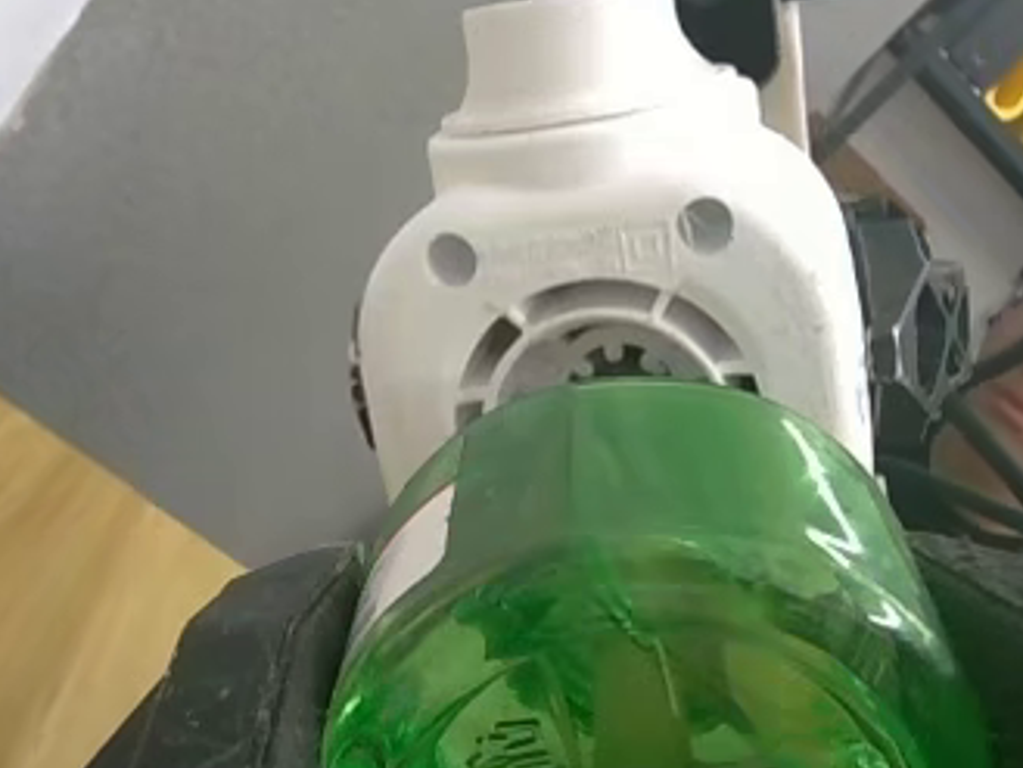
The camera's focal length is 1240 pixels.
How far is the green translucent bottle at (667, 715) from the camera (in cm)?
7.7
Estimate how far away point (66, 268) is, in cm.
77.4
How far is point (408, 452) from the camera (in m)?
0.14
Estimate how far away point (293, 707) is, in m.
0.08
